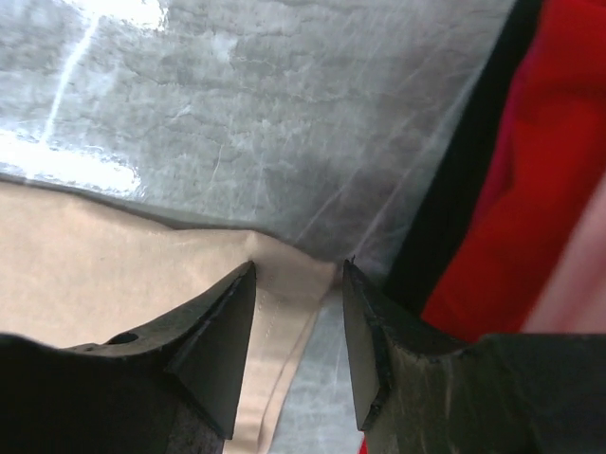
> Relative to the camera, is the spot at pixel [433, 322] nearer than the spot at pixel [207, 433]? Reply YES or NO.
NO.
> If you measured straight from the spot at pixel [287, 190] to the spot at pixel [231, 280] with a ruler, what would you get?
3.9 cm.
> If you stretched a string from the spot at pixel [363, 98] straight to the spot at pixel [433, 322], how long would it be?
8.0 cm.
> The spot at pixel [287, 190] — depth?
13.9 cm.
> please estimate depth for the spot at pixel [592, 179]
8.9 cm.
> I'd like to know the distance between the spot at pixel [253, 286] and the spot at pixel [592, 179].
11.2 cm.
